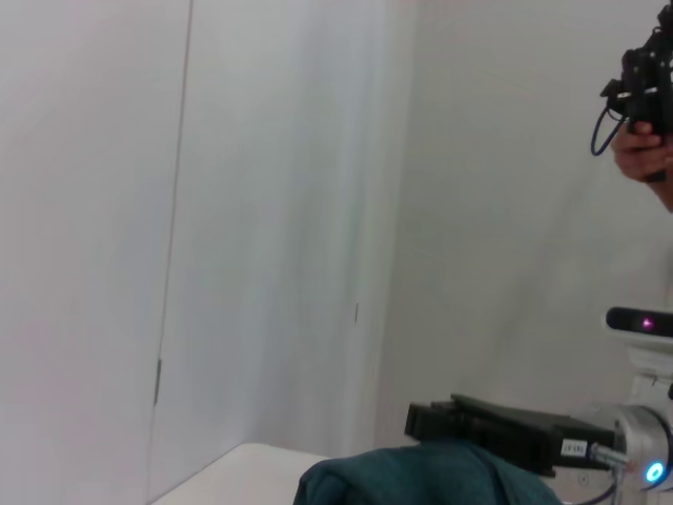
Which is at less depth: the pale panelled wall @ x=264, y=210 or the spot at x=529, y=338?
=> The pale panelled wall @ x=264, y=210.
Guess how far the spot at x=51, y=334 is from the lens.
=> 455 millimeters.
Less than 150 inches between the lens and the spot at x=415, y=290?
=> Yes.
